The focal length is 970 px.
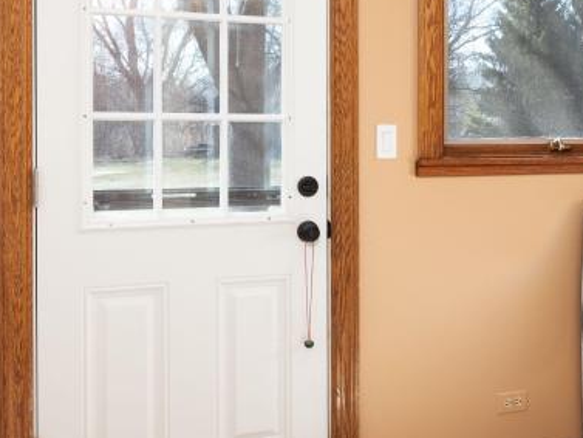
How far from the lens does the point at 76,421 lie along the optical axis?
3.02 m

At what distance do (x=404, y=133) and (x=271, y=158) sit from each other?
0.44 metres

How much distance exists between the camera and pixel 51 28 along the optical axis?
9.72ft

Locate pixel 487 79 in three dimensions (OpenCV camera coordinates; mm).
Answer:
(681, -490, 3357)

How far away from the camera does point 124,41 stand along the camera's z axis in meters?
3.02

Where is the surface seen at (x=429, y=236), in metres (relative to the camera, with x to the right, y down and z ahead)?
(0.46, 0.06, 3.25)

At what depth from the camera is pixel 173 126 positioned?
10.00ft

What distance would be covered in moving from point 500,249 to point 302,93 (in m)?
0.86

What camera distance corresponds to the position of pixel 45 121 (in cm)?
297

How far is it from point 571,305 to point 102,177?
1.61 metres

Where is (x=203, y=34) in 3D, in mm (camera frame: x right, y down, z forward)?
(-241, -547, 3057)

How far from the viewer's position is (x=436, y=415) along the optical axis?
3.29 m

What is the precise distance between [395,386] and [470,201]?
67 cm

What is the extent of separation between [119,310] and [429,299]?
3.13 feet

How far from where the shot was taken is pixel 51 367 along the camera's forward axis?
300 centimetres

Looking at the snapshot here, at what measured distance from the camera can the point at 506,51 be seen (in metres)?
3.37

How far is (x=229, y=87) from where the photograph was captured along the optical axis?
10.1 ft

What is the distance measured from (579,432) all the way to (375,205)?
116cm
